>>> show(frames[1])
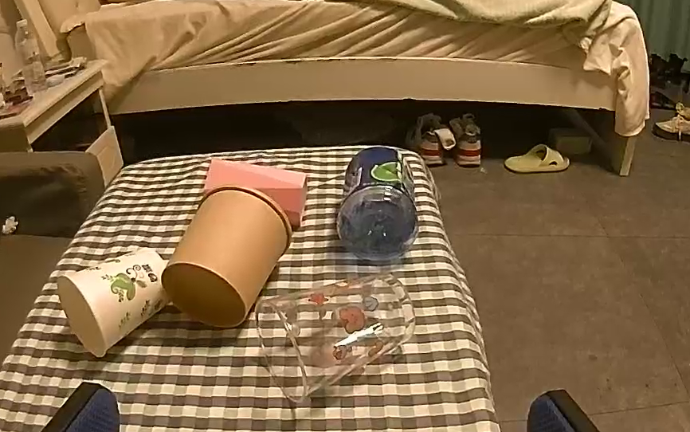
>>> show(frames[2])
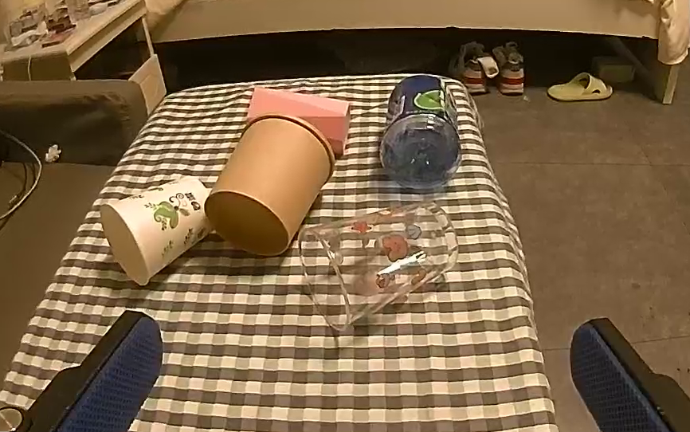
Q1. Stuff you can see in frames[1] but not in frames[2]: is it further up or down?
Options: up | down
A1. up

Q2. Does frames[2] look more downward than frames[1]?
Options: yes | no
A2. yes

